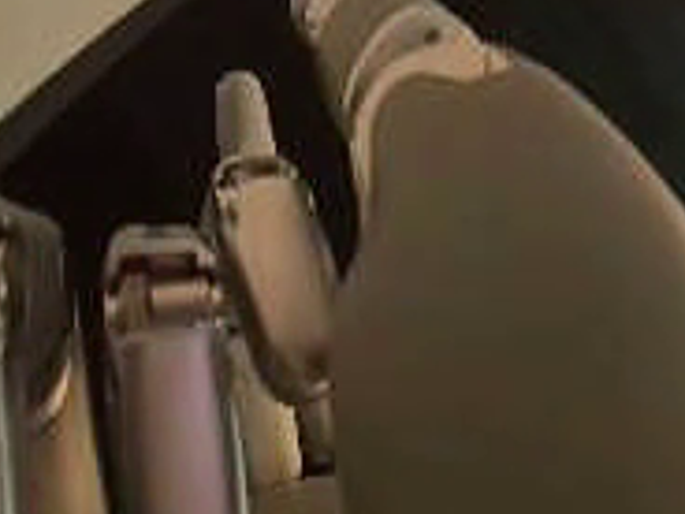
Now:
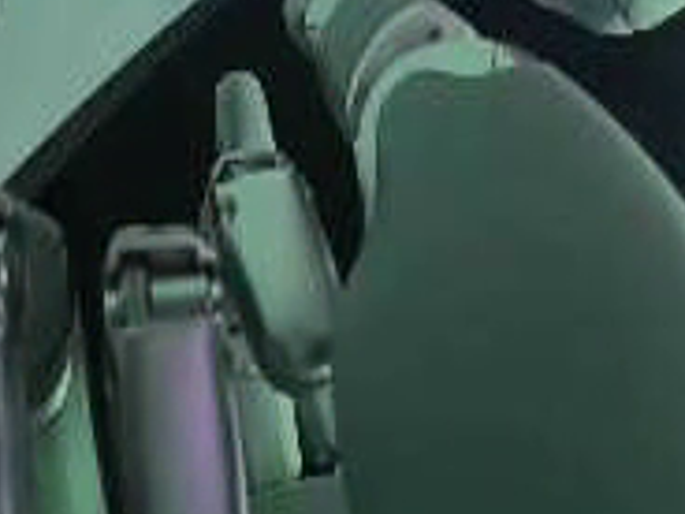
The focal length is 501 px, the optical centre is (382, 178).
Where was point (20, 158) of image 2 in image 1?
out of view
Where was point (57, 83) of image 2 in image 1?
[28, 50]
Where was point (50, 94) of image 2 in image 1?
[20, 61]
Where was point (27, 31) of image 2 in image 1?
out of view
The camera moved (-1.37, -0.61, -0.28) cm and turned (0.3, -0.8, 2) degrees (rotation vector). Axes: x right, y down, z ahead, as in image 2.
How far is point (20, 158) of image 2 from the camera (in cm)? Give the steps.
Same point in image 1: out of view, so can't triangulate
Estimated depth ≈ 20.7 cm
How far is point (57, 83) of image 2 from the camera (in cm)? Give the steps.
Same point in image 1: (28, 50)
Lens distortion: too large to triangulate
Estimated depth ≈ 20.5 cm
